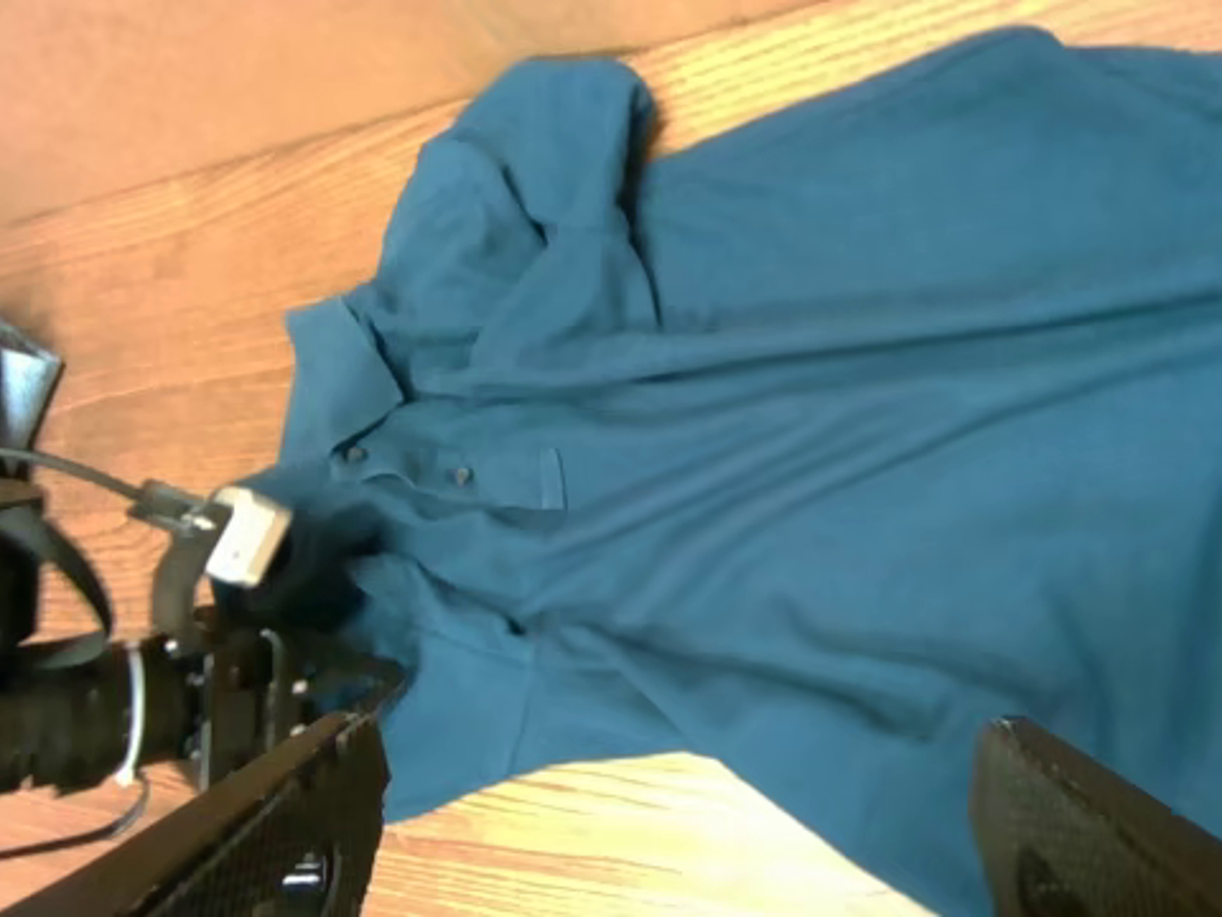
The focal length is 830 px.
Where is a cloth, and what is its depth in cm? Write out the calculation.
Position in the image: (882, 424)
Edges: (859, 861), (864, 82)
Apparent span = sqrt((864 - 859)^2 + (861 - 82)^2) = 779 px
Physical span ≈ 38.1 cm
Depth = focal length * physical span / apparent span = 830 * 38.1 / 779 = 40.6 cm
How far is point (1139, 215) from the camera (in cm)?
36.9
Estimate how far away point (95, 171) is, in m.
0.616
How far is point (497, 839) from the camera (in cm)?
43.7
